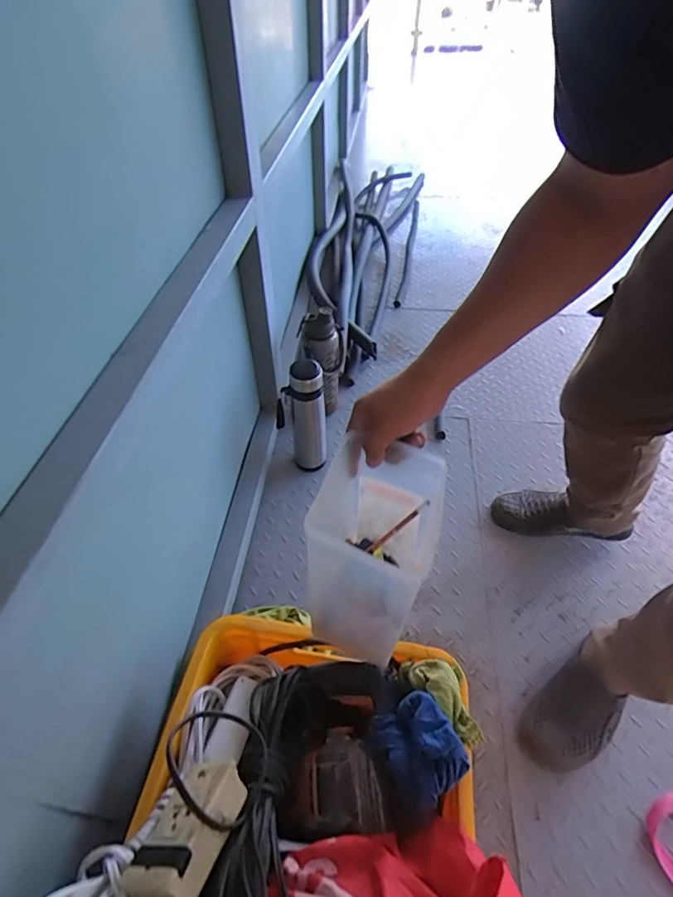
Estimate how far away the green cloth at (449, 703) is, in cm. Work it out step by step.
Opposite edges: (405, 662), (480, 743)
True span ~ 13.7 cm
Span in the image = sqrt((480 - 405)**2 + (743 - 662)**2) = 110 px
Focal length ~ 470 px
Distance = focal length * true span / span in the image = 470 * 13.7 / 110 = 58.5 cm
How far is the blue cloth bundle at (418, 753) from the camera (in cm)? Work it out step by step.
Opposite edges: (396, 700), (433, 817)
True span ~ 14.0 cm
Span in the image = sqrt((433 - 396)**2 + (817 - 700)**2) = 123 px
Distance = focal length * true span / span in the image = 470 * 14.0 / 123 = 53.5 cm
